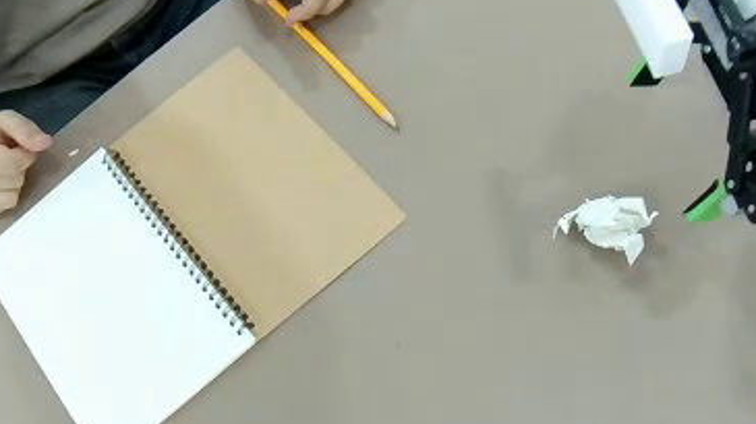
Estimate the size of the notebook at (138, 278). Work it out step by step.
Physical size ≈ 27.8 cm
Opposite edges: (38, 362), (318, 129)
Apparent size = √((318 - 38)² + (362 - 129)²) = 364 px
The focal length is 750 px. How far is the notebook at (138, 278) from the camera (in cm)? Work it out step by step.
Depth = focal length × physical size / apparent size = 750 × 27.8 / 364 = 57.3 cm
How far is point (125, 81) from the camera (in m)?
0.623
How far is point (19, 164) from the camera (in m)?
0.577
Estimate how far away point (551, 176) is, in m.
0.514
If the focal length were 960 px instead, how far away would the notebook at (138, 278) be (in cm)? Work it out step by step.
Depth = focal length × physical size / apparent size = 960 × 27.8 / 364 = 73.3 cm
